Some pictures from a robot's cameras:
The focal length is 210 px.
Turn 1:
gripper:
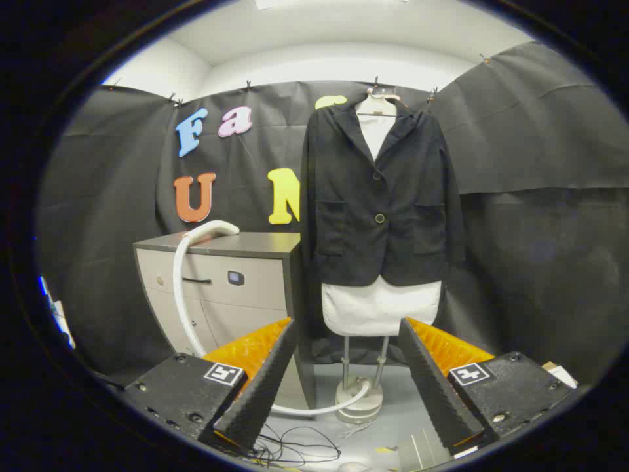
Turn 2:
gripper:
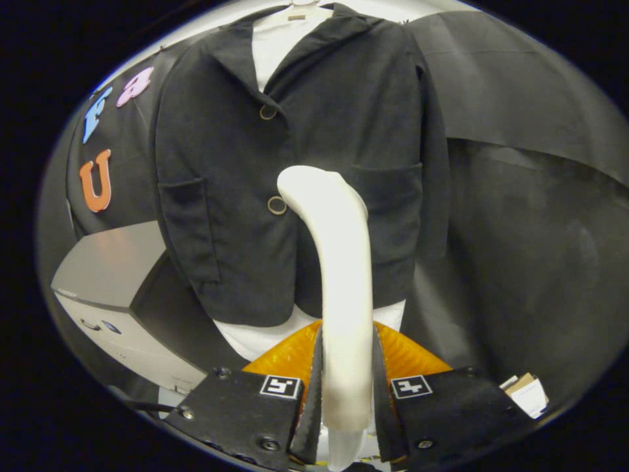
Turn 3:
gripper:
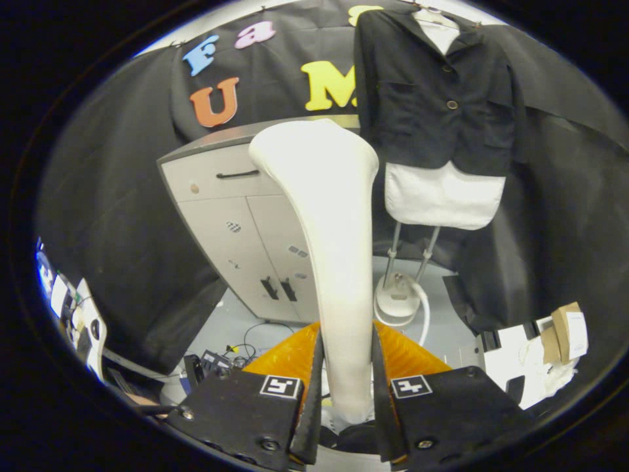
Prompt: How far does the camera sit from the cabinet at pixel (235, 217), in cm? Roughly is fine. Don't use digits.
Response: fifty-two centimetres

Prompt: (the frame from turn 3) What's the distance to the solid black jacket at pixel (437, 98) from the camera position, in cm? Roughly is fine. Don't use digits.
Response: thirty centimetres

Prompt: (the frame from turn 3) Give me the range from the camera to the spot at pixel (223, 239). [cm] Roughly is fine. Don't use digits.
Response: fifty-nine centimetres

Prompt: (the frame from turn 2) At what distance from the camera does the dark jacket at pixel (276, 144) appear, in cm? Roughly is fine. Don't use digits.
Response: twenty centimetres

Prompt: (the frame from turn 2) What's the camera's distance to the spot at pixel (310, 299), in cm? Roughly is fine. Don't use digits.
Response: twenty-seven centimetres

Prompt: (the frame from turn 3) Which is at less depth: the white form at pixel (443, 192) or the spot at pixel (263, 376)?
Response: the spot at pixel (263, 376)

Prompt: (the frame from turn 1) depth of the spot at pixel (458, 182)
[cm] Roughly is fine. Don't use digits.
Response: seventy-two centimetres

